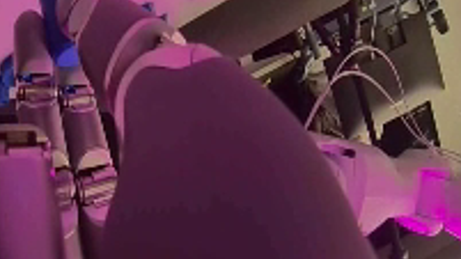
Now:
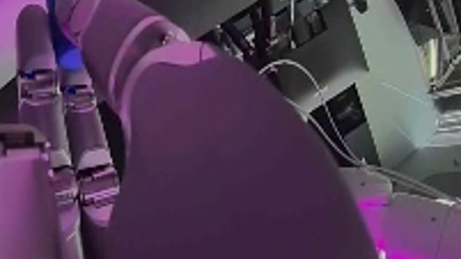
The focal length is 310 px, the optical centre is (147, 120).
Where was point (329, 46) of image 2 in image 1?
[407, 61]
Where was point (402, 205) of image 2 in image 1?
[460, 180]
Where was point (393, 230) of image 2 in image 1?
[450, 200]
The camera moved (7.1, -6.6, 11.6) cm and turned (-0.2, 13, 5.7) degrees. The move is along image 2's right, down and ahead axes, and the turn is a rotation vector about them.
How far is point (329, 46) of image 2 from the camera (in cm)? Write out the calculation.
Match in image 1: (407, 61)
Lens distortion: too large to triangulate
Estimated depth ≈ 130.9 cm
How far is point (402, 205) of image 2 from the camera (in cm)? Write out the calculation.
Match in image 1: (460, 180)
Lens distortion: too large to triangulate
Estimated depth ≈ 33.9 cm
